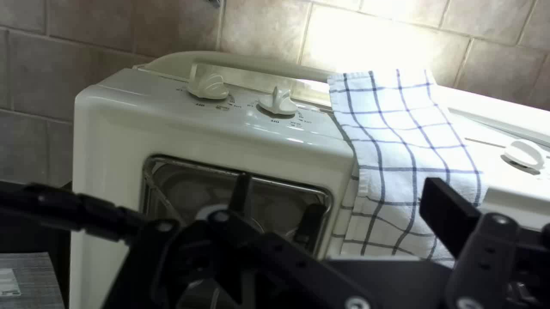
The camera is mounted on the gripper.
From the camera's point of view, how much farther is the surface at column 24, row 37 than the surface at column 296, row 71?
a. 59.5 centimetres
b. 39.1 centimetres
a
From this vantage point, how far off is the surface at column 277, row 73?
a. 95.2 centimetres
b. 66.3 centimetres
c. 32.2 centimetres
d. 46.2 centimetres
d
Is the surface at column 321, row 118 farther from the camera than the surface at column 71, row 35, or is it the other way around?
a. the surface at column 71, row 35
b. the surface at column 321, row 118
a
